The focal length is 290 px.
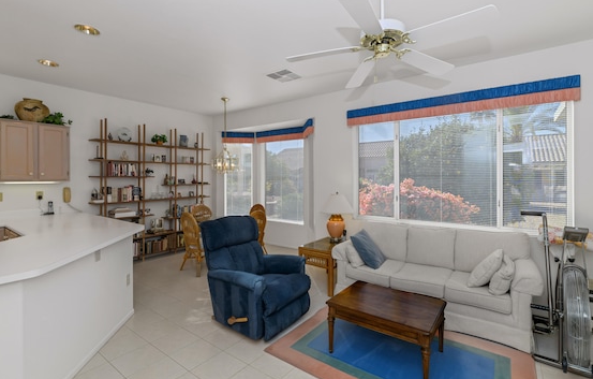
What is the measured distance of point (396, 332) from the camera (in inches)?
84.6

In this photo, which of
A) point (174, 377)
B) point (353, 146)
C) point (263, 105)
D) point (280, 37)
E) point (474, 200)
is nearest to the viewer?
point (174, 377)

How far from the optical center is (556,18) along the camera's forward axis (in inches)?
95.8

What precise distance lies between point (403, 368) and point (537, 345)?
1.37 metres

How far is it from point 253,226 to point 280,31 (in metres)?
2.10

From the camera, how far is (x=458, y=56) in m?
3.23

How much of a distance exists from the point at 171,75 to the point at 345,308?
365cm

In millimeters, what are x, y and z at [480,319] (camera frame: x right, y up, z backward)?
(1714, -1202, -2625)

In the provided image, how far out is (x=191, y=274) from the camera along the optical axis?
4521 millimetres

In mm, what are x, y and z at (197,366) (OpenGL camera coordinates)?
(-785, -1417, -2346)

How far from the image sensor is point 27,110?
410cm

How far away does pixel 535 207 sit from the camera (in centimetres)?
314

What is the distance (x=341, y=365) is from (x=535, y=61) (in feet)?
12.1

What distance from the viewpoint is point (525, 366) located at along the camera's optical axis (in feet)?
7.33

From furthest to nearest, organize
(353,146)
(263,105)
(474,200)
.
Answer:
(263,105) > (353,146) > (474,200)

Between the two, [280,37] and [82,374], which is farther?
[280,37]

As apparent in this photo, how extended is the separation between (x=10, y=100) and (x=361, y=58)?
15.7 ft

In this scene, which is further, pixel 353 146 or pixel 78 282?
pixel 353 146

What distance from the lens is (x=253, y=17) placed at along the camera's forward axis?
2.49 m

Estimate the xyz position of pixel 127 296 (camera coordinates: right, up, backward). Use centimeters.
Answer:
(-179, -114, -313)

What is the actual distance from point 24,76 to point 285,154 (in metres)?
4.12

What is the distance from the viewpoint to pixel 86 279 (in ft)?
8.06
